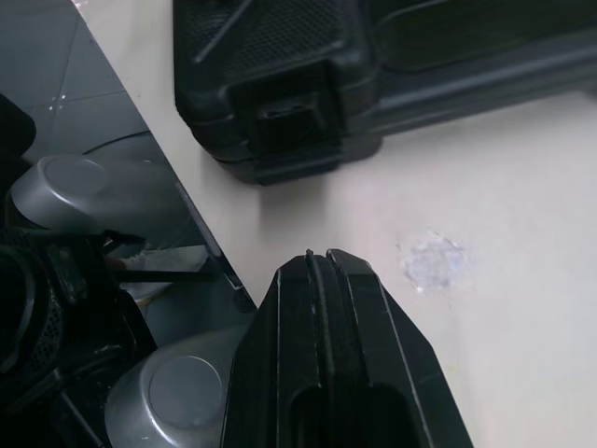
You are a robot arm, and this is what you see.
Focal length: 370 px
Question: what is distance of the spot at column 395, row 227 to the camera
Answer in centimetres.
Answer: 13.9cm

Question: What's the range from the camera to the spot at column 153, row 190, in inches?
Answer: 15.8in

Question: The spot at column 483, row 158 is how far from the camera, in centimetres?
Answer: 13.8cm

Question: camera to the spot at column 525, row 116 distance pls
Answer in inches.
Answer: 5.5in

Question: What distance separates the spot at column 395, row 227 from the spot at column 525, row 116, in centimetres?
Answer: 6.6cm

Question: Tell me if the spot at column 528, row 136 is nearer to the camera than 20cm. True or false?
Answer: True

